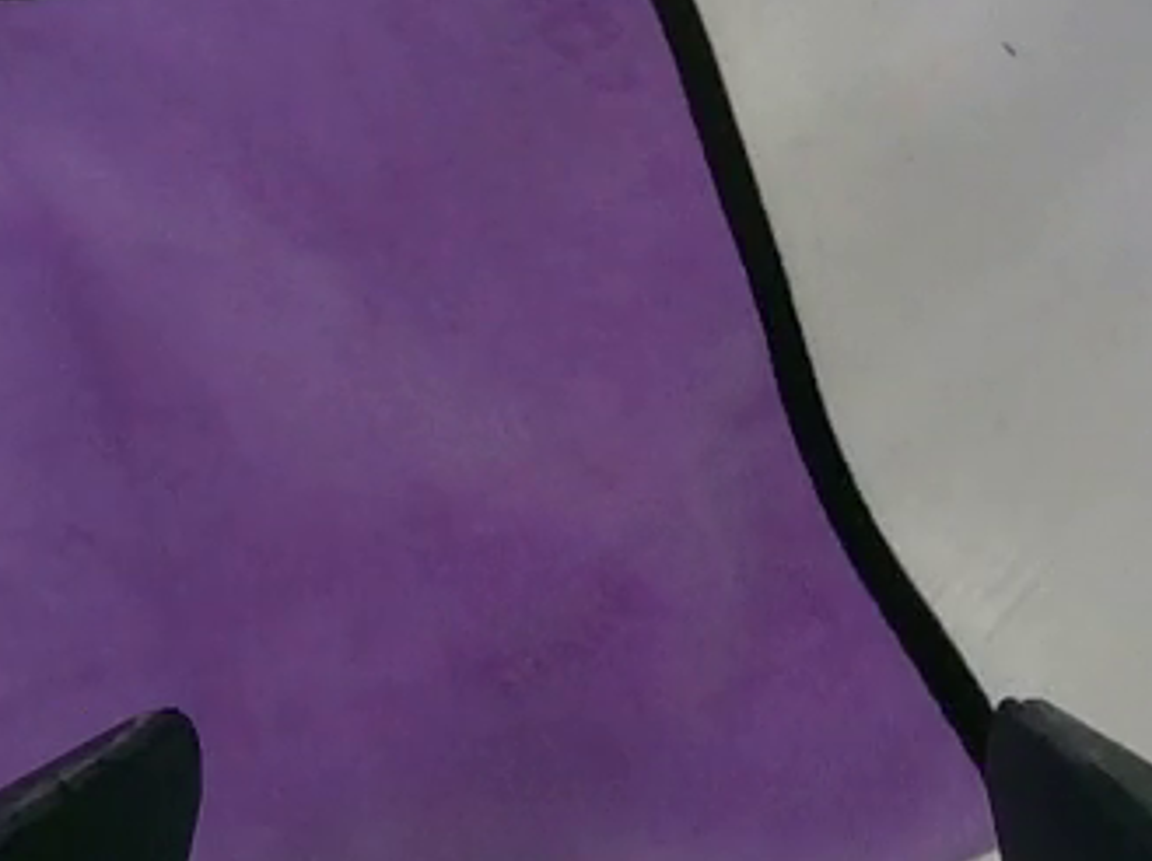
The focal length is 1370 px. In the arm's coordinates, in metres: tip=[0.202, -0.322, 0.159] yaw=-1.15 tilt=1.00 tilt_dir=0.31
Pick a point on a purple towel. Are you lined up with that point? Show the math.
Purple towel: at (246, 341)
Where the gripper would land, going straight down: (506, 719)
Offset right in the image ≈ -0.058 m
Offset up in the image ≈ 0.079 m
Image right, in the arm's axes = (cos(yaw), sin(yaw)) = (cos(-1.15), sin(-1.15)) = (0.408, -0.913)
Image up, in the arm's axes = (-sin(yaw), cos(yaw)) = (0.913, 0.408)
Move = offset right · image right + offset up · image up = -0.058 · (0.408, -0.913) + 0.079 · (0.913, 0.408) = (0.048, 0.085) m
Target = tip + move = (0.202, -0.322) + (0.048, 0.085) = (0.250, -0.237) m
Length of the move = √(0.048² + 0.085²) = 0.098 m
Lined up (within 0.02 m)? 0.098 ≥ 0.02, so no
